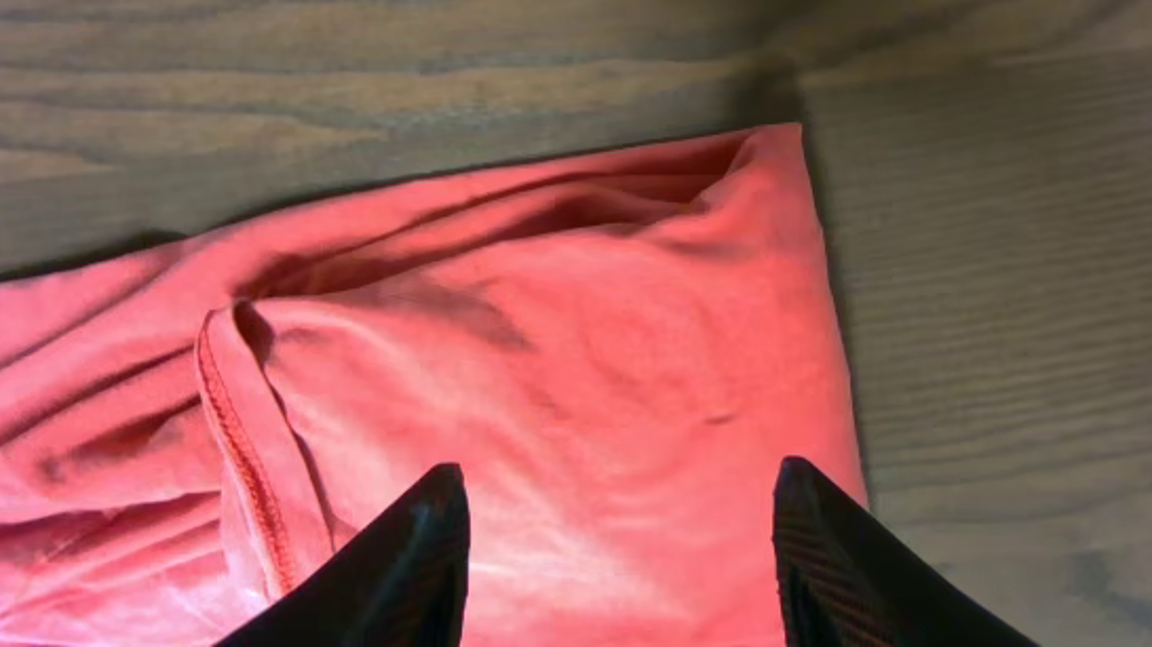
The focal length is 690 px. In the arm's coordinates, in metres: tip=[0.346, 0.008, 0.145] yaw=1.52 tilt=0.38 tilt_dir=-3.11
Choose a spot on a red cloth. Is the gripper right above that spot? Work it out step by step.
Red cloth: pixel (549, 321)
Where the gripper would land: (631, 344)
Gap right in the picture: about -0.027 m
Gap up in the picture: about 0.008 m
Picture right, in the arm's axes = (cos(yaw), sin(yaw)) = (cos(1.52), sin(1.52)) = (0.051, 0.999)
Picture up, in the arm's axes = (-sin(yaw), cos(yaw)) = (-0.999, 0.051)
Move = gap right * picture right + gap up * picture up = -0.027 * (0.051, 0.999) + 0.008 * (-0.999, 0.051) = (-0.009, -0.027) m
Goal = tip + move = (0.346, 0.008) + (-0.009, -0.027) = (0.337, -0.019) m
Length of the move = sqrt((-0.009)^2 + (-0.027)^2) = 0.028 m
Lined up (within 0.02 m)? 0.028 >= 0.02, so no
